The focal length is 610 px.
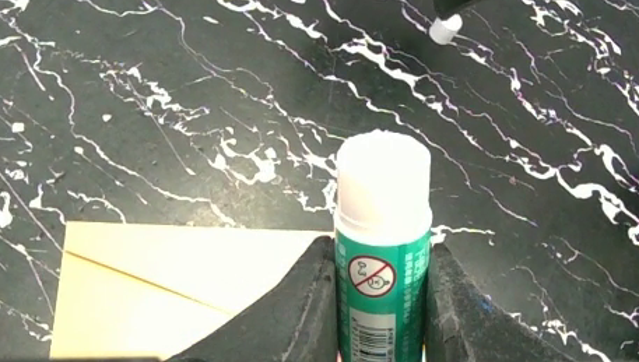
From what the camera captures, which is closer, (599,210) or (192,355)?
(192,355)

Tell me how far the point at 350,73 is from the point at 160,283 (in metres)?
0.201

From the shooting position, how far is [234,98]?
0.421 m

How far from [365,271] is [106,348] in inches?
10.70

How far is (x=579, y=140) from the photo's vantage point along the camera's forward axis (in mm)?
487

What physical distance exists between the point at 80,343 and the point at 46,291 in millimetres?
35

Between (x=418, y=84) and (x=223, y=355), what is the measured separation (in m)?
0.407

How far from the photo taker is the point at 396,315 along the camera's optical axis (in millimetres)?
121

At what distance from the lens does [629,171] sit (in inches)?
19.25

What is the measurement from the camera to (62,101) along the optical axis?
15.45 inches

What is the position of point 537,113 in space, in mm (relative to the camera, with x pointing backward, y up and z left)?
(-485, 56, -182)

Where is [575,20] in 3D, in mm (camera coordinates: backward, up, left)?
(-537, 150, -239)

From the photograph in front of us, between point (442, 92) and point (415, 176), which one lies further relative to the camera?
point (442, 92)

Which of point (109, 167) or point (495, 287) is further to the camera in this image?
point (495, 287)

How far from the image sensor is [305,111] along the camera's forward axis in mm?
431

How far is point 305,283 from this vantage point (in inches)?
4.40

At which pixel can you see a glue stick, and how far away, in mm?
(382,313), 120 mm

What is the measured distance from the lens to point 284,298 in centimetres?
10.4
